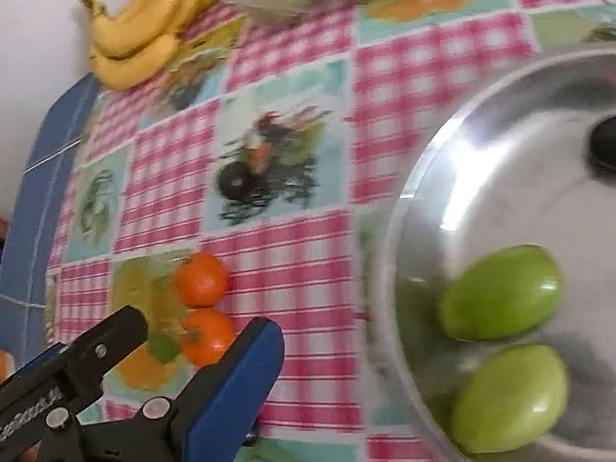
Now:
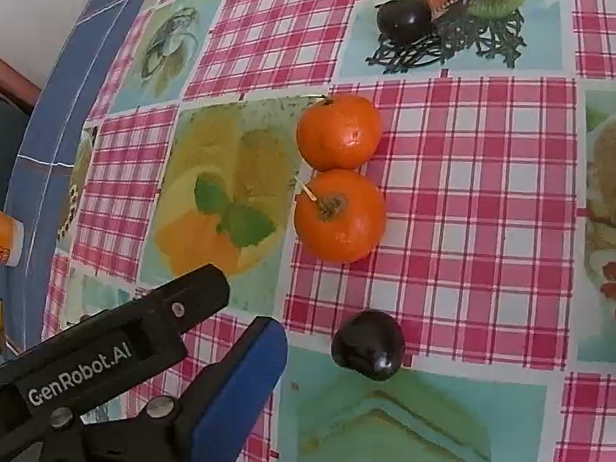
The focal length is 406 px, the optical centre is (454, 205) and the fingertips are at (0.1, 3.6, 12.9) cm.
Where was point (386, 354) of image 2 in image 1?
[251, 428]
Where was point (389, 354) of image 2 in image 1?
[252, 429]
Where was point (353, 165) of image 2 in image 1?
[210, 304]
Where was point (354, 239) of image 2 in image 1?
[210, 356]
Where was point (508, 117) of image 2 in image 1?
[306, 249]
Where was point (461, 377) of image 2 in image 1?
[300, 442]
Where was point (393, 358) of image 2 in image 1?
[254, 431]
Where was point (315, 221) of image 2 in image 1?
[189, 346]
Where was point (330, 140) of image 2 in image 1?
[192, 288]
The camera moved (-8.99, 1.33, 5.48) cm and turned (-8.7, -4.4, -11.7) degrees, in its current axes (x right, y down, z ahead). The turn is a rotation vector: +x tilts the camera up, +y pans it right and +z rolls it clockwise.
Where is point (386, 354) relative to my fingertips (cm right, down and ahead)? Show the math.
Match in image 1: (251, 428)
Lens distortion: too large to triangulate
Depth ~ 13.4 cm
Right of the camera ~ -2.4 cm
Down from the camera ~ 5.2 cm
Offset = (right, down, depth) - fingertips = (-2.4, 5.2, 13.4) - (0.1, 3.6, 12.9) = (-2.5, 1.6, 0.5) cm
If I closed now, would that point be between the fingertips? maybe
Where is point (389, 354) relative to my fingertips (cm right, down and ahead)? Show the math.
Match in image 1: (252, 429)
Lens distortion: too large to triangulate
Depth ~ 13.5 cm
Right of the camera ~ -2.3 cm
Down from the camera ~ 5.3 cm
Offset = (right, down, depth) - fingertips = (-2.3, 5.3, 13.5) - (0.1, 3.6, 12.9) = (-2.4, 1.7, 0.6) cm
If I closed now, would that point be between the fingertips? maybe
